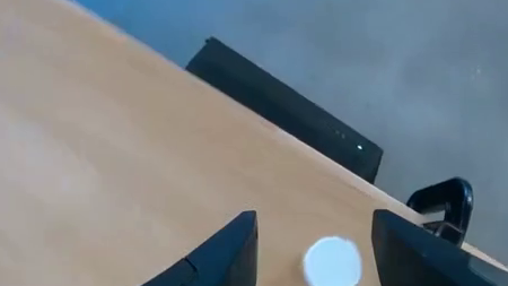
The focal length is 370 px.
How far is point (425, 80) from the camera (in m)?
1.362
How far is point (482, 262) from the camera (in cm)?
7.2
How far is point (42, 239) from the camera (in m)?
0.226
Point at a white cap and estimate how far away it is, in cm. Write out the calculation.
Position in the image: (332, 258)
Edge pixels: (304, 266), (360, 266)
Apparent size = 360 - 304 = 56 px
True size ≈ 2.6 cm
Distance from the camera = focal length × true size / apparent size = 370 × 2.6 / 56 = 17.2 cm
